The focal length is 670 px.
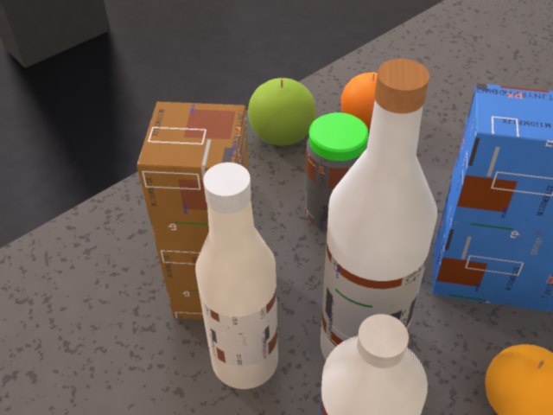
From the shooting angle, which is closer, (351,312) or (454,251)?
(351,312)

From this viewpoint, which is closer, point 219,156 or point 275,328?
point 219,156

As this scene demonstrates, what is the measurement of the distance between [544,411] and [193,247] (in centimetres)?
30.3

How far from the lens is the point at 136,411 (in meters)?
0.568

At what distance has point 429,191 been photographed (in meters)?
0.452

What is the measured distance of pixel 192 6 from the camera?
2.611 metres

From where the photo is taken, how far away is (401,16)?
99.95 inches

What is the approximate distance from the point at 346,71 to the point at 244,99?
1.364 metres

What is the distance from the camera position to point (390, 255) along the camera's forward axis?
1.477 feet

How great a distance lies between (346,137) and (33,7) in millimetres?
1947

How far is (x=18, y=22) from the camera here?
2.239m

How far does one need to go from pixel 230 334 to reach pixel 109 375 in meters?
0.146

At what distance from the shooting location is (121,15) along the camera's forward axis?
8.459 feet

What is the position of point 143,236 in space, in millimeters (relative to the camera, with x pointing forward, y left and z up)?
(698, 139, -30)

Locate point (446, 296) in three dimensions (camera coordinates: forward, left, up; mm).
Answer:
(640, -163, -85)

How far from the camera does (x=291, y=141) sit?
75.9 cm

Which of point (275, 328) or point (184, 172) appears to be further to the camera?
point (275, 328)
